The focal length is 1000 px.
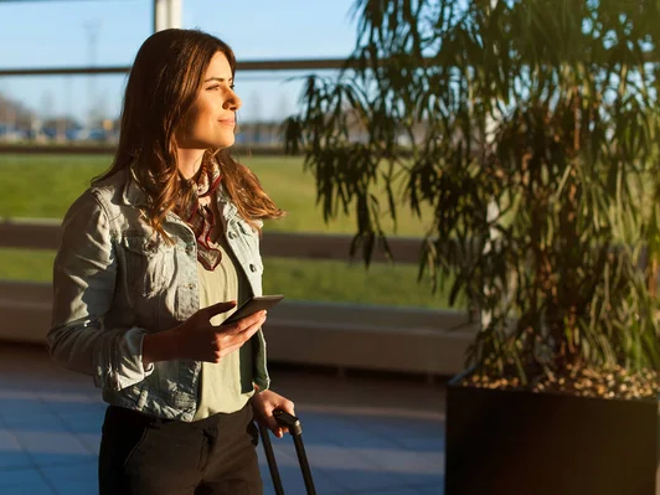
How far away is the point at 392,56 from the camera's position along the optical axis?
3.12 meters

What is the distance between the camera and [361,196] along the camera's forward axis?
314 cm

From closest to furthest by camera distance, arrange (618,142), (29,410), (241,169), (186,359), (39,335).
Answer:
(186,359)
(241,169)
(618,142)
(29,410)
(39,335)

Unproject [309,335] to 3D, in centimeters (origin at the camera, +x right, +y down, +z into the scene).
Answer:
(-12, 52, 587)

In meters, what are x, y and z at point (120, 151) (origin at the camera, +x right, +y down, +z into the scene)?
(-0.32, -0.15, 1.53)

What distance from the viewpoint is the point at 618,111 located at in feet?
9.55

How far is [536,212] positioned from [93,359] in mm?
2017

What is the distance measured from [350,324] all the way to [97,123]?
2243 millimetres

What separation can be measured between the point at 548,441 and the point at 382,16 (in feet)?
4.61

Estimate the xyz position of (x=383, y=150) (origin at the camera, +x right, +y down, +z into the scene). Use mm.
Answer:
(174, -312, 3223)

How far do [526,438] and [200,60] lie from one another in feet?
6.40

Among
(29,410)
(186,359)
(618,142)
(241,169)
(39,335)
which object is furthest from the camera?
(39,335)

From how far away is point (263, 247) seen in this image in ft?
21.3

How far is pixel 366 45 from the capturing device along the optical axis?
323 cm

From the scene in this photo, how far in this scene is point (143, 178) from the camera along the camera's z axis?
1489 mm

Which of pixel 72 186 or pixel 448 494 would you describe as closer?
pixel 448 494

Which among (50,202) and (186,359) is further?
(50,202)

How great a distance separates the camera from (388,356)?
5.73 m

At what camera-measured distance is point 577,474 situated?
300cm

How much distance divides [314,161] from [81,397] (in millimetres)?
2589

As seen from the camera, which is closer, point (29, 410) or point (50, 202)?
point (29, 410)

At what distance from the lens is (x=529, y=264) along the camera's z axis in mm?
3388

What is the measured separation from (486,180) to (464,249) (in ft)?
0.75
